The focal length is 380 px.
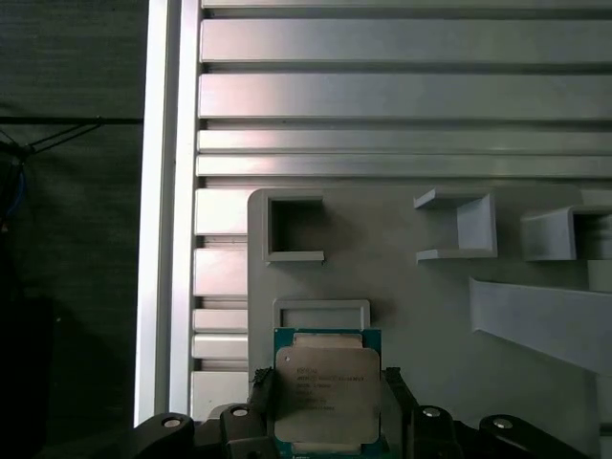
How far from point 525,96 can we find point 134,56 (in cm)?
120.1

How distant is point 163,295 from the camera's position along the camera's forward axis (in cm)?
25.0

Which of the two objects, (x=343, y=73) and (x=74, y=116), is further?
(x=74, y=116)

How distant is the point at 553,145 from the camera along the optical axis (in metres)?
0.253

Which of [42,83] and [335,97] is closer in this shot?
[335,97]

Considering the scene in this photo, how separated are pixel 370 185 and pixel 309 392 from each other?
145mm

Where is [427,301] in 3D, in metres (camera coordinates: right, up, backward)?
(0.078, -0.043, -0.239)

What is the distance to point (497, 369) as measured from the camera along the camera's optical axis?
236 mm

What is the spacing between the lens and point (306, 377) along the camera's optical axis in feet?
0.499

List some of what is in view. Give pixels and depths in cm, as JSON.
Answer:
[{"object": "grey plastic fixture plate", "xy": [402, 316], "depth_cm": 23.9}, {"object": "small square cpu", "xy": [327, 396], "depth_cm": 15.2}]

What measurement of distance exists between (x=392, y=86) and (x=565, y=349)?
18.6 centimetres

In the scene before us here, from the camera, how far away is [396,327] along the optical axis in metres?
0.238

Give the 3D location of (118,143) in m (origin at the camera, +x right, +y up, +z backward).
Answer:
(-0.556, 0.268, -1.128)

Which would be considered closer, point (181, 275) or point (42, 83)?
point (181, 275)

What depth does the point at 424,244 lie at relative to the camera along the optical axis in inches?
9.53

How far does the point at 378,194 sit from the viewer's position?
0.246 m

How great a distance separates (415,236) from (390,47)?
0.131 m

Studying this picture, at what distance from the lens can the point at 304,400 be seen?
151mm
